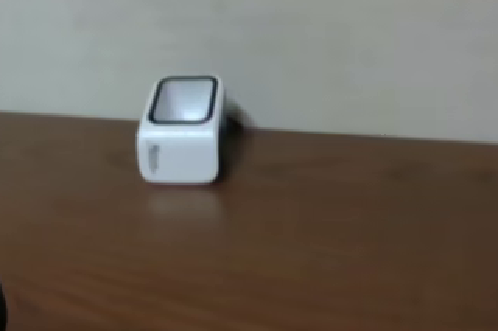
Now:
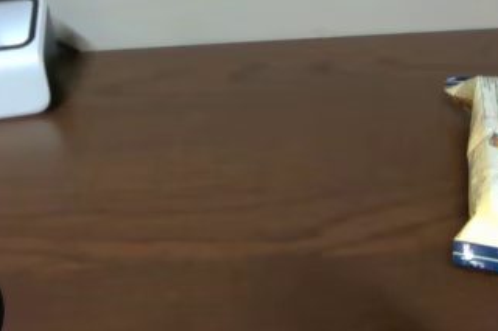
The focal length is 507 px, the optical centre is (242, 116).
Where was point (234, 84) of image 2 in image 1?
[389, 181]
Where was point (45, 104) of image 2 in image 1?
[213, 178]
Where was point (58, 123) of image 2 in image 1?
[221, 197]
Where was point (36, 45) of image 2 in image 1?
[213, 124]
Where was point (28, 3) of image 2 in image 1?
[209, 84]
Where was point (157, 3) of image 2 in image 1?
[321, 92]
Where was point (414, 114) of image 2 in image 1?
out of view
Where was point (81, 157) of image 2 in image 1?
[242, 235]
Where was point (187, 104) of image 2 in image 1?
[342, 196]
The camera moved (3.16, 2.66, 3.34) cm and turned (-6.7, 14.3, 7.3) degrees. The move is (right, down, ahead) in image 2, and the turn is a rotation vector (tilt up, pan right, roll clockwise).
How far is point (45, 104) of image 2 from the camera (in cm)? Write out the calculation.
In image 1: (213, 178)
Lens distortion: small
Without the rotation = (213, 178) rotated by (6.7, -14.3, -7.3) degrees = (87, 131)
Shift in x = 87 − 45 = 42 px
Pixels from centre = 87 − 242 = -155 px
Depth = (focal length × move right − pixels from centre × move ahead) / shift = (507 × 3.16 − (-155) × 3.34) / 42 = (1602.12 − (-517.7)) / 42 = 2119.82 / 42 = 50.5 cm
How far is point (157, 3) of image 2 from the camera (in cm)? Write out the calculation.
In image 1: (321, 92)
Lens distortion: small
Without the rotation = (321, 92) rotated by (6.7, -14.3, -7.3) degrees = (187, 30)
Shift in x = 187 − 157 = 30 px
Pixels from centre = 187 − 242 = -55 px
Depth = (focal length × move right − pixels from centre × move ahead) / shift = (507 × 3.16 − (-55) × 3.34) / 30 = (1602.12 − (-183.7)) / 30 = 1785.82 / 30 = 59.5 cm
